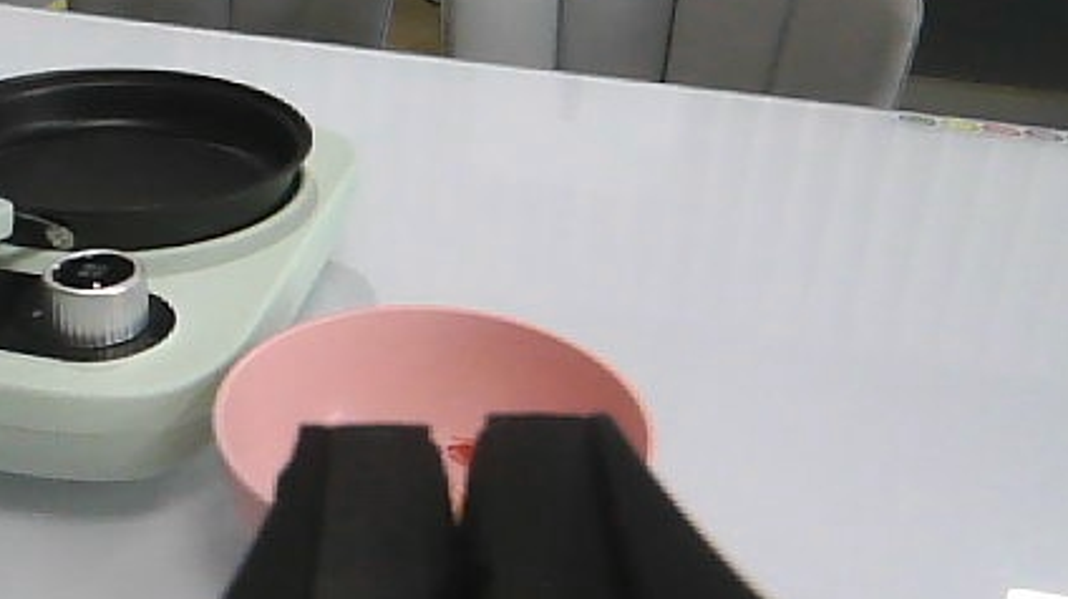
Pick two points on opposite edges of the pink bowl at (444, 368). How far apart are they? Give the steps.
True span ~ 13.0 cm
Opposite edges: (214, 422), (630, 386)
Span in pixels = sqrt((630 - 214)**2 + (422 - 386)**2) = 418 px
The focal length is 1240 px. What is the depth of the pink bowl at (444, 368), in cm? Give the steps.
Distance = focal length * true span / span in pixels = 1240 * 13.0 / 418 = 38.6 cm
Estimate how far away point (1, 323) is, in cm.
39.7
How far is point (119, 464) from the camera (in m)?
0.381
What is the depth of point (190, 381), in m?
0.380
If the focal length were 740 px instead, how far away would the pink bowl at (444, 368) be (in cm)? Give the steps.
Distance = focal length * true span / span in pixels = 740 * 13.0 / 418 = 23.0 cm
